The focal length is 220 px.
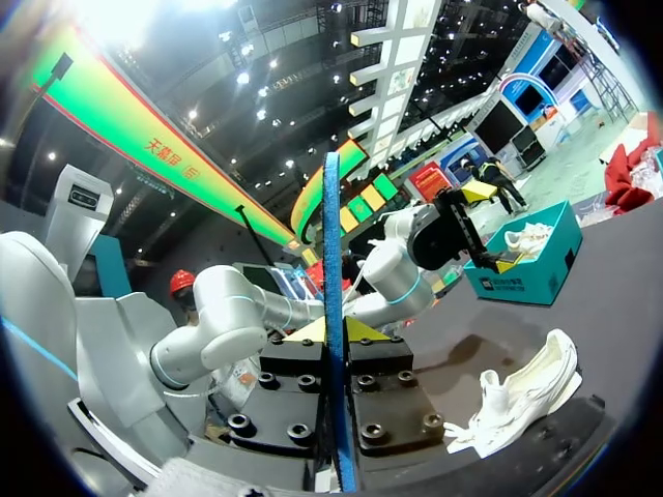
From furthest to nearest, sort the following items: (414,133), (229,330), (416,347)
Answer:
1. (414,133)
2. (416,347)
3. (229,330)

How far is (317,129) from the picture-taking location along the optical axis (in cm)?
675.7

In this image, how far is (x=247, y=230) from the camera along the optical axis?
26.009 ft

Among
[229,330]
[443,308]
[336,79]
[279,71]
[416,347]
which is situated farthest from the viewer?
[336,79]

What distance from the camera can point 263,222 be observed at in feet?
25.679

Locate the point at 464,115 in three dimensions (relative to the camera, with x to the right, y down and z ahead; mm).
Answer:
(6077, -5750, 7718)

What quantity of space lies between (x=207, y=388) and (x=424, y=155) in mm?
9771

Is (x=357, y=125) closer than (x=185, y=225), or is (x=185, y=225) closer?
(x=185, y=225)

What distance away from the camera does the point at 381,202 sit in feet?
27.280

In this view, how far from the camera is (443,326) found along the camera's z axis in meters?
0.696

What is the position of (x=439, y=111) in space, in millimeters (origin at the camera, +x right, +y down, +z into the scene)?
(4661, -5631, 7695)

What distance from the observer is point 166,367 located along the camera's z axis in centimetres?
29.5

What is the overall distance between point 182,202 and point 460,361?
726.1 cm

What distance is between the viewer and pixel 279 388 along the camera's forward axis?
0.223 ft

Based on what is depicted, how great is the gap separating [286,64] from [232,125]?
86.80 inches

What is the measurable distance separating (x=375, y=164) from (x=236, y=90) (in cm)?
621.2

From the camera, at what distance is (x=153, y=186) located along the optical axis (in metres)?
4.087

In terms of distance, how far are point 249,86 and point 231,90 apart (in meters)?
0.467

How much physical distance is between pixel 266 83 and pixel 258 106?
0.707m

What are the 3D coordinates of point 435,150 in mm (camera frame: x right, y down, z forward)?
(4394, -3822, 8252)

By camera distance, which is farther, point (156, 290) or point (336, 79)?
point (156, 290)

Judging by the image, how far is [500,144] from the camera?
4899 millimetres
